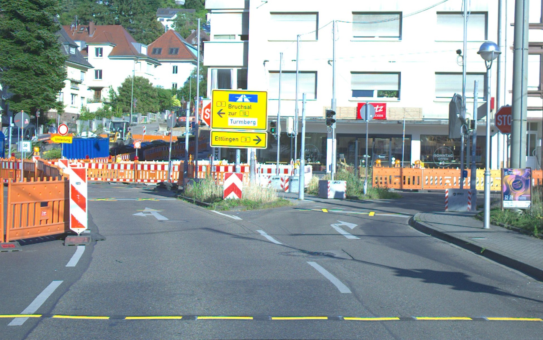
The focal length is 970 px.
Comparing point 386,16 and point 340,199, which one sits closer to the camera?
point 340,199

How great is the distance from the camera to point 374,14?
4894 cm

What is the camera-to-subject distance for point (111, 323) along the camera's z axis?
346 inches

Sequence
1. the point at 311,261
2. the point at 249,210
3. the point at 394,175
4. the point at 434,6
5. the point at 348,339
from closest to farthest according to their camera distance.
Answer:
the point at 348,339 → the point at 311,261 → the point at 249,210 → the point at 394,175 → the point at 434,6

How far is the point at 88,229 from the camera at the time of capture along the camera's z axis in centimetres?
1666

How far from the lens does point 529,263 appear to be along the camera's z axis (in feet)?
44.3

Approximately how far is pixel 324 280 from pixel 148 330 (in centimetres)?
376

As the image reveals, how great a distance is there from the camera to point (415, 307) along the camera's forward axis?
9944mm

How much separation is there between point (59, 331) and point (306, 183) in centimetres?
2881

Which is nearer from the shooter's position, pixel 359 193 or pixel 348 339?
pixel 348 339

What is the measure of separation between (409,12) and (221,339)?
138ft

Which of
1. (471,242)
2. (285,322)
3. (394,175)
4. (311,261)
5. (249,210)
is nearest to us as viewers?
(285,322)

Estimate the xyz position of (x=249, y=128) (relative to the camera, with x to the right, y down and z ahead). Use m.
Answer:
(-0.62, -1.14, 29.12)

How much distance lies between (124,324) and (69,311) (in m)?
0.93

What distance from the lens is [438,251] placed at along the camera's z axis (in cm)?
1587

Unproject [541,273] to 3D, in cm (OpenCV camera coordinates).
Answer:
(356, 139, 1272)

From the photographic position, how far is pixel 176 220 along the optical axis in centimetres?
2223

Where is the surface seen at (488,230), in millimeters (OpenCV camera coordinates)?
(4334, 1251, 19216)

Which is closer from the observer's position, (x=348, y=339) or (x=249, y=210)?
(x=348, y=339)

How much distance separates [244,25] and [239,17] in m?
0.51

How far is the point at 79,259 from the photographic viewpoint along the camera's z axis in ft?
45.7

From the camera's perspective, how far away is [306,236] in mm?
18696

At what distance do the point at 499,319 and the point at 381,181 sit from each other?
109 ft
